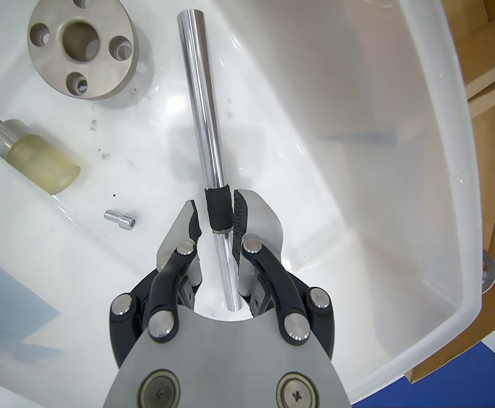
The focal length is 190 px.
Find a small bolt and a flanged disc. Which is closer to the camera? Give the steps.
Small bolt: pixel (120, 220), depth ≈ 14.2 cm
Flanged disc: pixel (83, 50), depth ≈ 10.1 cm
Depths: 10.1 < 14.2
Answer: flanged disc
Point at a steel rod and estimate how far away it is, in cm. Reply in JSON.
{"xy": [201, 96], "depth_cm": 11.4}
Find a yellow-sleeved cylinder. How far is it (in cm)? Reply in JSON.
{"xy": [38, 158], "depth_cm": 11.2}
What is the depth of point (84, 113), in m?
0.119
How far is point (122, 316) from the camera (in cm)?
6.4
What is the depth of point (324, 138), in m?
0.141
